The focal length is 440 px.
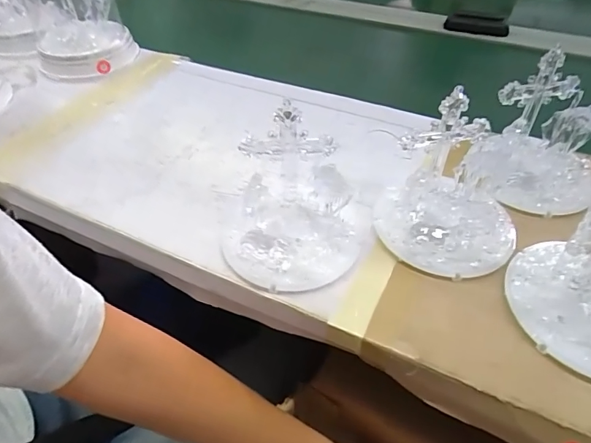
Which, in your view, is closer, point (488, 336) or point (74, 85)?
point (488, 336)

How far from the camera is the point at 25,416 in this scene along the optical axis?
0.463 meters

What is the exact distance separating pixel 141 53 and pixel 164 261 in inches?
17.66

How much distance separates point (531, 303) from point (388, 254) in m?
0.120

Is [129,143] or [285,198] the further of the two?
[129,143]

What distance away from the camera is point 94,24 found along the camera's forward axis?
2.274 feet

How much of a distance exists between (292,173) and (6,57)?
1.920 feet

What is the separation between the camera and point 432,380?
33.6 cm

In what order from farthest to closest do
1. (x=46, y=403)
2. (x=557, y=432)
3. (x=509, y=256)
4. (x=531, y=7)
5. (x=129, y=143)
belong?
(x=531, y=7) → (x=129, y=143) → (x=46, y=403) → (x=509, y=256) → (x=557, y=432)

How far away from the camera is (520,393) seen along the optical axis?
318 mm

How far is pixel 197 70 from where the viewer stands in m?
0.667

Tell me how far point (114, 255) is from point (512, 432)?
0.381 m

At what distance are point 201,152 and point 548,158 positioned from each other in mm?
401

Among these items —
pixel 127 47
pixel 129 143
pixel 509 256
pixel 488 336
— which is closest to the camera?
pixel 488 336

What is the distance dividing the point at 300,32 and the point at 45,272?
2.590 feet

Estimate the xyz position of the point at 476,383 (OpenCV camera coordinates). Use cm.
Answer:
(13.0, 11.6, 32.5)

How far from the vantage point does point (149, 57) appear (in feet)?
2.285

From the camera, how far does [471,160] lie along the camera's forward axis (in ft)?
1.345

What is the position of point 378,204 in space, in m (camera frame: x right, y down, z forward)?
(0.084, -0.017, 0.446)

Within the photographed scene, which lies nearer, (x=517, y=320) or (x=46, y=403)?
(x=517, y=320)

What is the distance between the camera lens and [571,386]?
321 mm

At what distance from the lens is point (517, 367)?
333 mm

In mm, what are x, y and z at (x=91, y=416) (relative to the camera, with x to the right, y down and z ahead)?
(-210, 200, 462)
